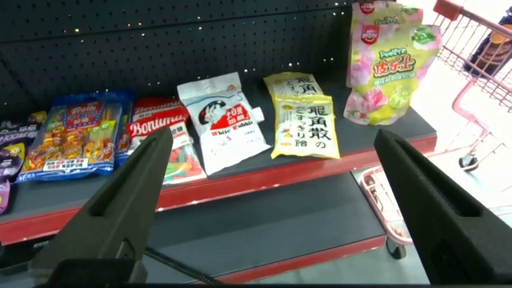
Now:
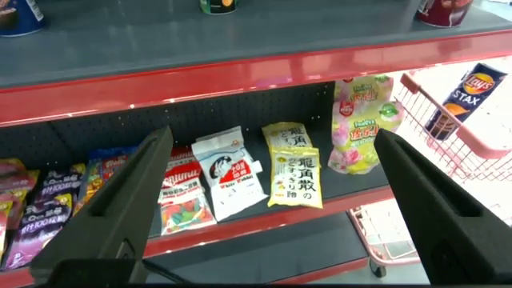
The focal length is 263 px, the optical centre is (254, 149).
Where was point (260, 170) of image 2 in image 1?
[261, 118]
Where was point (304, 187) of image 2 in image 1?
[316, 135]
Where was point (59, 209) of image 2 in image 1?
[9, 161]
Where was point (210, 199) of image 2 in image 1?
[198, 150]
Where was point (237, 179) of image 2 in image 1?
[232, 126]
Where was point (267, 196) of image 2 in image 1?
[270, 146]
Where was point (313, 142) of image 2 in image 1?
[324, 90]
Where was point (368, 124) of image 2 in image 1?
[397, 54]
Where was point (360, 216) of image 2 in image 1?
[375, 190]
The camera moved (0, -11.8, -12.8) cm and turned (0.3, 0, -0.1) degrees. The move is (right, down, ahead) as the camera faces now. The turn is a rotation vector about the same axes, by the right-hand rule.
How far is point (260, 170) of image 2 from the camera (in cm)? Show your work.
Same point in image 1: (261, 118)
Lens distortion: small
Without the rotation = (261, 118) rotated by (-0.3, 0, 0.1) degrees = (261, 119)
Parallax in y = 119 - 170 = -51 px
Pixels from centre = 119 - 149 = -30 px
Depth = (focal length × move down - pixels from centre × move ahead) / parallax = (263 × (-11.8) - (-30) × (-12.8)) / (-51) = (-3103.4 - 384) / (-51) = -3487.4 / (-51) = 68.4 cm
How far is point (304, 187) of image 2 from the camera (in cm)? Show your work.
Same point in image 1: (316, 135)
Lens distortion: small
Without the rotation = (316, 135) rotated by (-0.3, 0, 0.1) degrees = (316, 136)
Parallax in y = 136 - 187 = -51 px
Pixels from centre = 136 - 149 = -13 px
Depth = (focal length × move down - pixels from centre × move ahead) / parallax = (263 × (-11.8) - (-13) × (-12.8)) / (-51) = (-3103.4 - 166.4) / (-51) = -3269.8 / (-51) = 64.1 cm
